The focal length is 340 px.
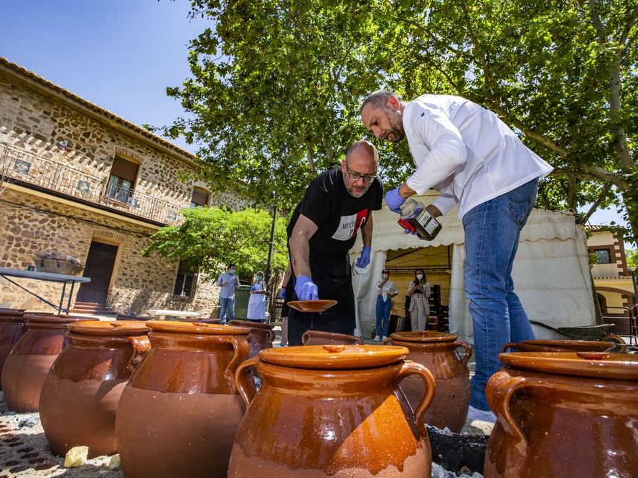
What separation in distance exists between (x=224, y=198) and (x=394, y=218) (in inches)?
495

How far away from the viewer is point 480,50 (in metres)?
6.77

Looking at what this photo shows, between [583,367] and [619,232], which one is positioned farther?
[619,232]

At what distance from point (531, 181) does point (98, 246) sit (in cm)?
1426

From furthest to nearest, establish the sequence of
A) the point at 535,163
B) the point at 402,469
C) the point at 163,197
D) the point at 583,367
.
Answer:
the point at 163,197
the point at 535,163
the point at 402,469
the point at 583,367

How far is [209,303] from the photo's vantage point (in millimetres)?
15721

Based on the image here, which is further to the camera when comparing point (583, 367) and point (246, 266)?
point (246, 266)

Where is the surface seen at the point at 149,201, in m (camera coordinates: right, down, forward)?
(-6.73, -1.49, 13.98)

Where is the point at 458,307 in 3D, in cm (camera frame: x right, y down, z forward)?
(258, 126, 623)

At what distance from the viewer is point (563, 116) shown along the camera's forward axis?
6.26 meters

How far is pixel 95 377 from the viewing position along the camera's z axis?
1.48 meters

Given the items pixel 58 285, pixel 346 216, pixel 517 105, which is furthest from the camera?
pixel 58 285

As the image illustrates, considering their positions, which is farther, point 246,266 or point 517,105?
point 246,266

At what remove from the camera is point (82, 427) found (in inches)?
57.4

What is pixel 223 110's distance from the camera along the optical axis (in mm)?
7779

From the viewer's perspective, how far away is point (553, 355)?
76cm

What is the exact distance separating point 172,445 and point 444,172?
5.44ft

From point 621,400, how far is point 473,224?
53.1 inches

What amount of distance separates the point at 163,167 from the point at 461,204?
48.5ft

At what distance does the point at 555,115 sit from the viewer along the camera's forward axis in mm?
6381

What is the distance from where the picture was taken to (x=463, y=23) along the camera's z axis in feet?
22.4

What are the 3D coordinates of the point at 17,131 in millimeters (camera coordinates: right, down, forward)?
(-9110, -3263, 10789)

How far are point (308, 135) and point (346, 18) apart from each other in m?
2.56
